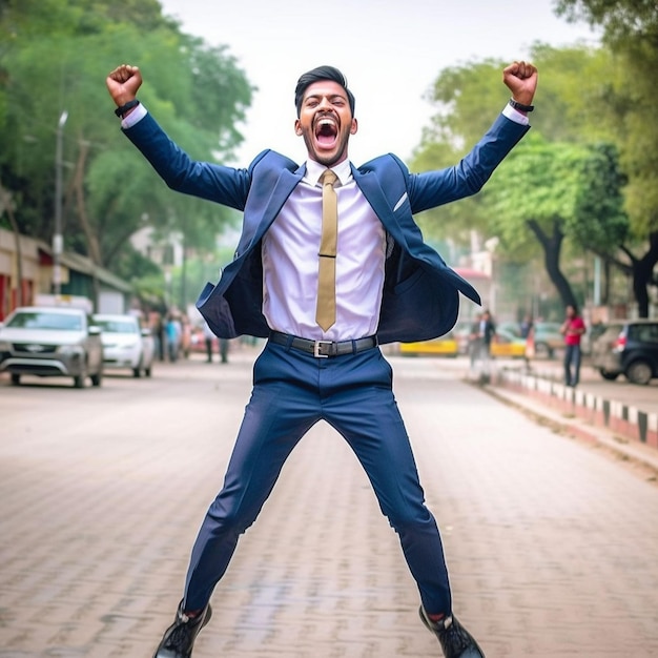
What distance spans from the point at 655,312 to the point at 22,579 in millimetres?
60314

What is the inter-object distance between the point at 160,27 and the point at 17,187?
9516mm

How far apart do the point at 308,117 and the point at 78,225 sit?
57867 millimetres

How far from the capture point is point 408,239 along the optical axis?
5109 mm

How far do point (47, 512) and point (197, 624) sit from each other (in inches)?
196

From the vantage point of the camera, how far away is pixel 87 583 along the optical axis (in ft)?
23.9

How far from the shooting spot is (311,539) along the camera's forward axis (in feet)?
29.5

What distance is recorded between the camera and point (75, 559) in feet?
26.4

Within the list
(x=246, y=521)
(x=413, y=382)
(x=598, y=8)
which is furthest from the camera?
(x=413, y=382)

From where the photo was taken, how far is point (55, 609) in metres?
6.64

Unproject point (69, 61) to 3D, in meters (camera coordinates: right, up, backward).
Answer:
(-8.13, 8.40, -48.78)

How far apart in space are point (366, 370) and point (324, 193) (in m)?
0.60

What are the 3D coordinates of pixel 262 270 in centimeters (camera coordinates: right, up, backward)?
(-23, 20, -528)

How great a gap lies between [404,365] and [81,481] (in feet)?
140

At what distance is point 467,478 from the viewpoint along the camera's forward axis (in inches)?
511

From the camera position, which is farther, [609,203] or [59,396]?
[609,203]

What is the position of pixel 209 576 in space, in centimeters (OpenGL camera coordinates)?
(-40, -83, -521)

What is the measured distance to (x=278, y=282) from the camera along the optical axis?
5234 millimetres

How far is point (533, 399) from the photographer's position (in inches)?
1068

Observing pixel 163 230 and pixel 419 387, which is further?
pixel 163 230

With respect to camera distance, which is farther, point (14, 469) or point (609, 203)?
point (609, 203)

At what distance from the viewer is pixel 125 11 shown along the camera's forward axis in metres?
60.1

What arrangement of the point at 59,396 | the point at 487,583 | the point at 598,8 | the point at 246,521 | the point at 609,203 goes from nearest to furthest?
the point at 246,521 → the point at 487,583 → the point at 59,396 → the point at 598,8 → the point at 609,203
